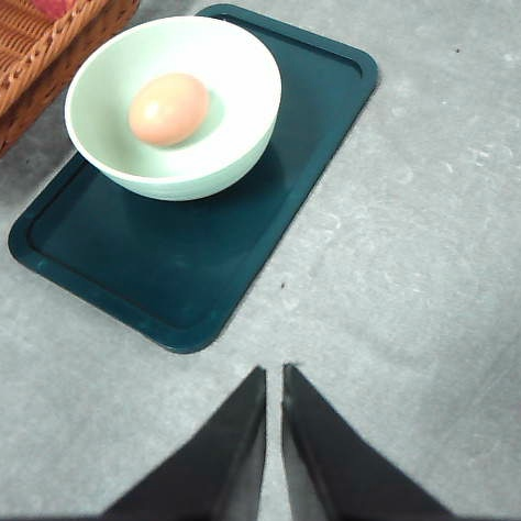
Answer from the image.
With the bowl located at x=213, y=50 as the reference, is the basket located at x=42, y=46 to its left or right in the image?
left
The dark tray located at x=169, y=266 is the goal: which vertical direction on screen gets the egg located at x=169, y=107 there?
down
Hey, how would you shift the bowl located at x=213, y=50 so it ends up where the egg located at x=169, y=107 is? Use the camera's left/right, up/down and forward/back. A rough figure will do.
3 cm left / 4 cm down / 1 cm back
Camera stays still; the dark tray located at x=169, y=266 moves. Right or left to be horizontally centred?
right
